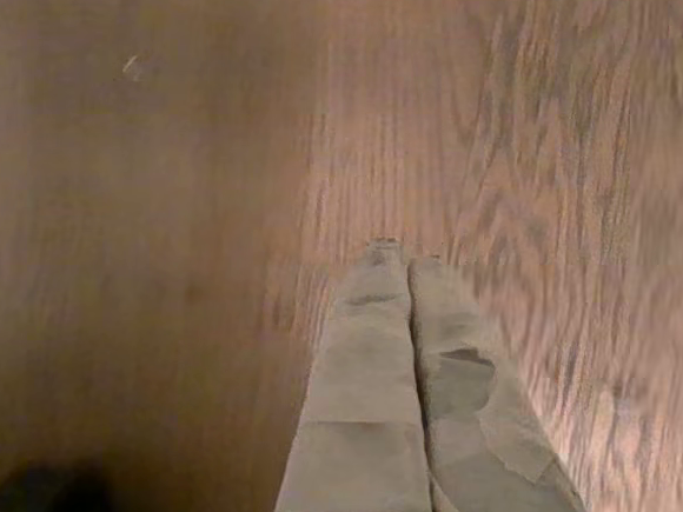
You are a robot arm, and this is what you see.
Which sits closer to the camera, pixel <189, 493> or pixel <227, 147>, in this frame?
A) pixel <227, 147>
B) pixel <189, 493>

A) pixel <227, 147>

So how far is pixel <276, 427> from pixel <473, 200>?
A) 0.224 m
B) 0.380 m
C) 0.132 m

A) 0.224 m

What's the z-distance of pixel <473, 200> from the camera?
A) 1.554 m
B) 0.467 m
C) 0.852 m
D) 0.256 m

B) 0.467 m

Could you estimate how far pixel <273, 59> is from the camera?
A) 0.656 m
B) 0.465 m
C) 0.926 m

B) 0.465 m

